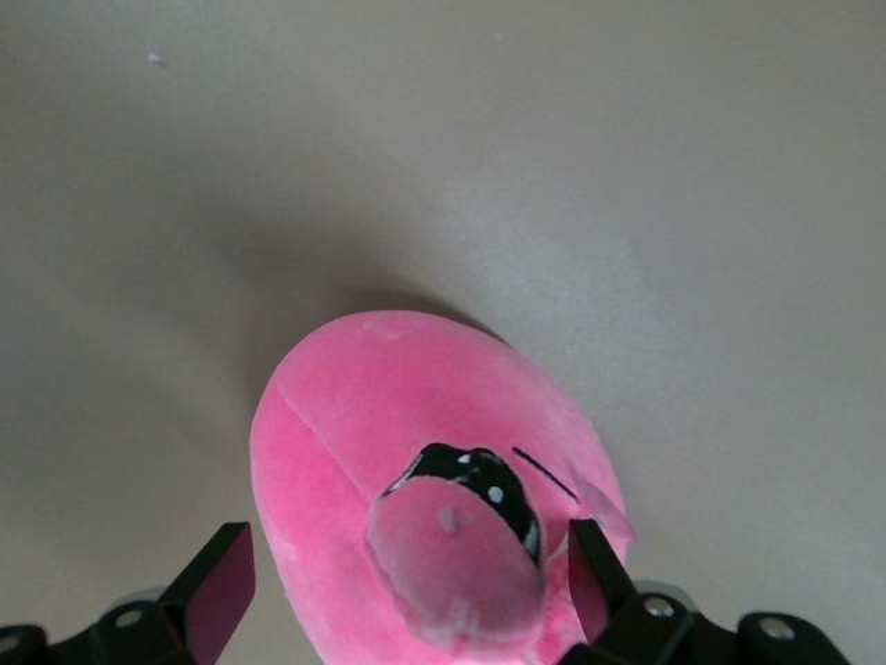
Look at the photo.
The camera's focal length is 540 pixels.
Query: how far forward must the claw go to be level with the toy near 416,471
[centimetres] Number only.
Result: 2.3
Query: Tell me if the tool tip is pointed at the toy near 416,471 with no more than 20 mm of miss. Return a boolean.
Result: true
